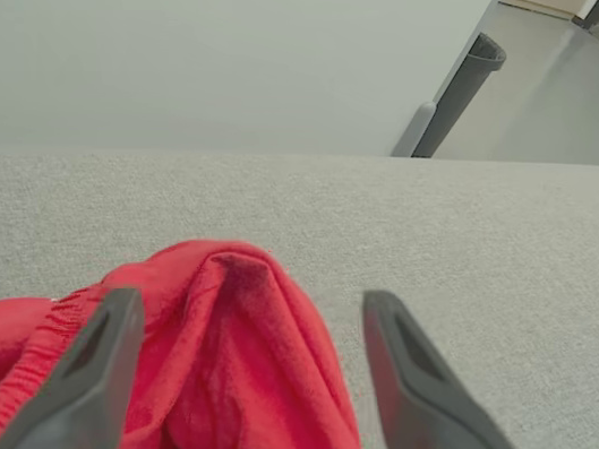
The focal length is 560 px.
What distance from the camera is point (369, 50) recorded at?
946 millimetres

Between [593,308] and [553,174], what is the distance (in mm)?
257

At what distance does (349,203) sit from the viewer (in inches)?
18.04

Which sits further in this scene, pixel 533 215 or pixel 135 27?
pixel 135 27

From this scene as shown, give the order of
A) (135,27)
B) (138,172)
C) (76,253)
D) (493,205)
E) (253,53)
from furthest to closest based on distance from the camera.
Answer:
(253,53) > (135,27) > (493,205) > (138,172) > (76,253)

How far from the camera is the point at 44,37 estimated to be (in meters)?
0.65

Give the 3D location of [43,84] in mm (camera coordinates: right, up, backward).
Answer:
(-327, 181, -687)

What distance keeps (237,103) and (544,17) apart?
3.42m

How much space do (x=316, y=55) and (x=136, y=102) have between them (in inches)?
11.58

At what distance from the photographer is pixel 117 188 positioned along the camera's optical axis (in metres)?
0.36

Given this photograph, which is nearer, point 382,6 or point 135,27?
point 135,27

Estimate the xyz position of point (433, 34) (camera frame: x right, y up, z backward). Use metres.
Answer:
(0.223, 0.322, -0.997)

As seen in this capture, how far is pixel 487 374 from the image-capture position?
14.10 inches

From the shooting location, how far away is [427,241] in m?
0.45

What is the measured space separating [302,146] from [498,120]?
1365mm

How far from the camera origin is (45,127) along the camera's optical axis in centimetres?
73.0

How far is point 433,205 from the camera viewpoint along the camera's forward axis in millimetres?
509

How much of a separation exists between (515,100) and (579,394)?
2.20 metres

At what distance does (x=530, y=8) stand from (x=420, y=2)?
3.07 meters

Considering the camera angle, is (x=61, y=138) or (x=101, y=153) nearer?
(x=101, y=153)

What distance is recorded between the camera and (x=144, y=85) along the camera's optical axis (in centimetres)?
76.7

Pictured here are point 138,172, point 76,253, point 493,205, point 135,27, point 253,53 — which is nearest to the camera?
point 76,253

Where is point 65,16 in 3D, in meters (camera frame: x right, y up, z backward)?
(-0.280, 0.250, -0.647)
